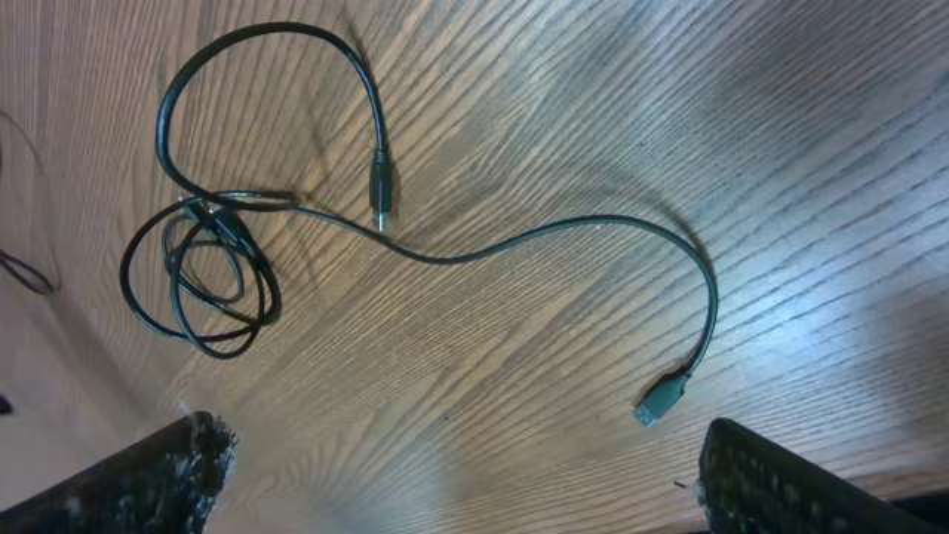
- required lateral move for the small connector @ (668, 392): right
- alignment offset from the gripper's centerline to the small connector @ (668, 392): right by 114 millimetres / down by 112 millimetres
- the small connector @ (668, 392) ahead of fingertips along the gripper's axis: 152 millimetres
